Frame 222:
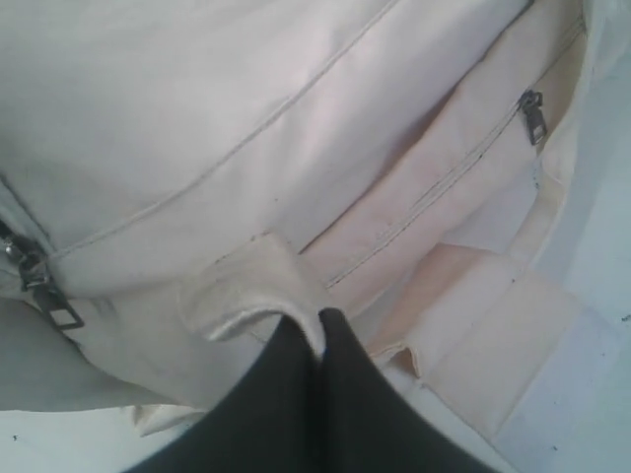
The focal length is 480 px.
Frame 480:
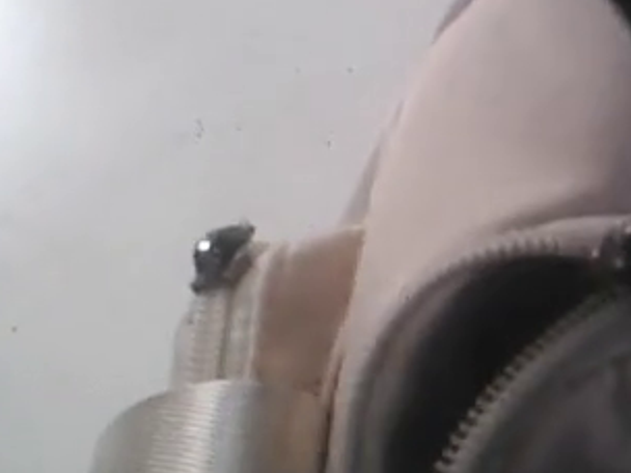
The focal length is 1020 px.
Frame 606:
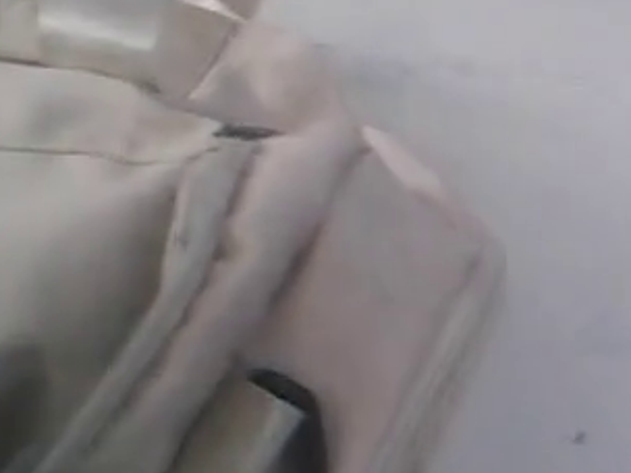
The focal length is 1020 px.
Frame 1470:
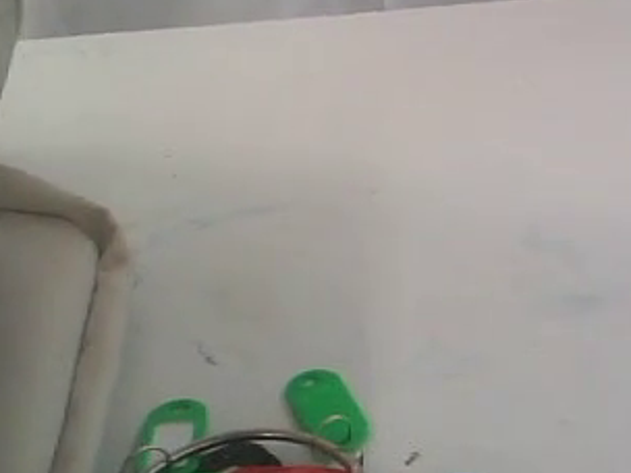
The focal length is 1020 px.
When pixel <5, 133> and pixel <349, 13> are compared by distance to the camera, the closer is pixel <5, 133>.
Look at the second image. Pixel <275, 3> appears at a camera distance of 462 mm.
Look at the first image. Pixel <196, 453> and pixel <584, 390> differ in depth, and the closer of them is pixel <196, 453>.
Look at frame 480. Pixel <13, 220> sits 406 mm from the camera.
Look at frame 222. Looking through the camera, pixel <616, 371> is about 307 mm away.
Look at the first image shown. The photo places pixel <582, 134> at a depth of 347 mm.
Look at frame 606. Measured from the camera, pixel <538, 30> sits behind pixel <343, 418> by 259 mm.
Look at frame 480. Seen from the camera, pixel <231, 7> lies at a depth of 465 mm.
